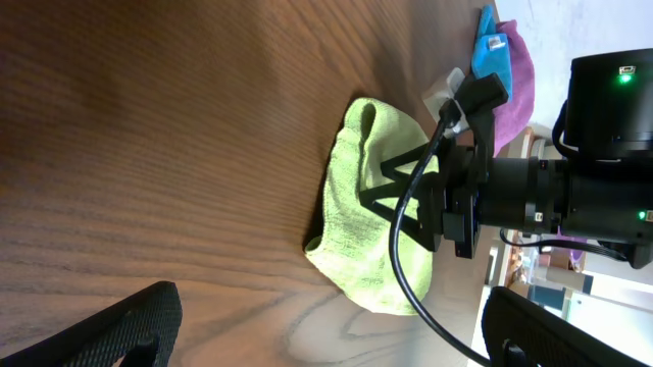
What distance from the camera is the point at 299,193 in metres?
0.255

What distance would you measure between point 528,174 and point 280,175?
0.580ft

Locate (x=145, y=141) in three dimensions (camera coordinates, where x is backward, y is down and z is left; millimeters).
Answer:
(-160, -21, 89)

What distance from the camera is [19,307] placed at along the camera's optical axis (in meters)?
0.132

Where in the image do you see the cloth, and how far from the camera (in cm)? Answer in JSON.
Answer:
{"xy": [352, 218], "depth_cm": 30.7}

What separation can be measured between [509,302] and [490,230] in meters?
0.905

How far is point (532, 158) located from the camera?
24.4cm

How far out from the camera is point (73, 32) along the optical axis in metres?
0.132

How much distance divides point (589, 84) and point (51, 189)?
0.288 meters

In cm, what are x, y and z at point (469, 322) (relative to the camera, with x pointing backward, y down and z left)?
(-84.7, 35.7, -36.2)

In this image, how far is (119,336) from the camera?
2.76 inches

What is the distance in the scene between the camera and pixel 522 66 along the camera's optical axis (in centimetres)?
57.7

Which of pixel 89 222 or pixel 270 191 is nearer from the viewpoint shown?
pixel 89 222

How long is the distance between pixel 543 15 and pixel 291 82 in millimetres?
710

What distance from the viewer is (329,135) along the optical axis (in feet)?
0.899

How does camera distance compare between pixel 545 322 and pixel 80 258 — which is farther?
pixel 80 258

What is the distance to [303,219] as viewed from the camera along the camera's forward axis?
264mm

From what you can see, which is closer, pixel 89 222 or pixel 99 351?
pixel 99 351
